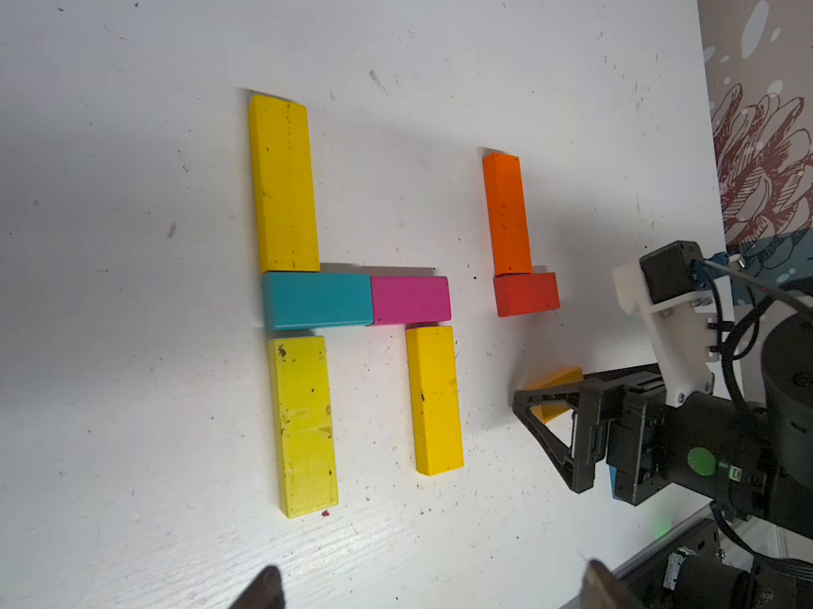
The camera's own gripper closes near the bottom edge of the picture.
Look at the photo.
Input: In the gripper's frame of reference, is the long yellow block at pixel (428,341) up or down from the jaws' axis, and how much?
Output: 0.036 m down
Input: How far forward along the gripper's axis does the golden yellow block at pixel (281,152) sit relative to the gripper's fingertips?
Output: ~0.187 m
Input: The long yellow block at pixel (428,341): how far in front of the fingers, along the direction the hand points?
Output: ~0.184 m
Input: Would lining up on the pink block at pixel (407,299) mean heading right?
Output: No
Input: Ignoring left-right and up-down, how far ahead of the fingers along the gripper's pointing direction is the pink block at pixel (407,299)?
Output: ~0.190 m
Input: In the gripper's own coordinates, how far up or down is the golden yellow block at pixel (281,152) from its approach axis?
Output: 0.070 m up
